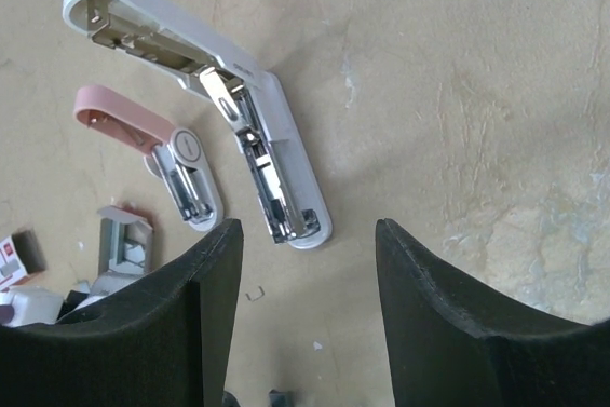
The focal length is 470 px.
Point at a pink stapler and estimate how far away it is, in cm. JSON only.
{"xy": [111, 114], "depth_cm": 25.4}
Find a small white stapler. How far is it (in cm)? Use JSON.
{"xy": [131, 22], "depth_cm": 18.9}
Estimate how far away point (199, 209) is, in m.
0.297
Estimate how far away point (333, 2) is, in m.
0.251
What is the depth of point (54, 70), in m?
0.356
